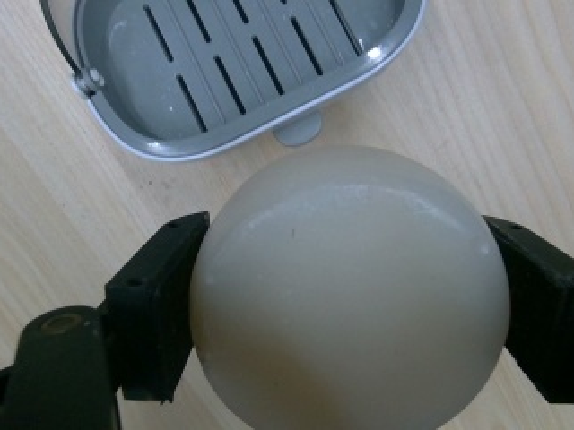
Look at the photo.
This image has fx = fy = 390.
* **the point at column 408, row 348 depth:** 7.4cm
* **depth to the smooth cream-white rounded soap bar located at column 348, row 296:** 7.2cm
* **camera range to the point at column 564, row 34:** 18.6cm
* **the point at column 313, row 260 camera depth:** 7.0cm
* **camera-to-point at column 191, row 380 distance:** 22.4cm
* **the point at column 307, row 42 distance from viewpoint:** 16.8cm
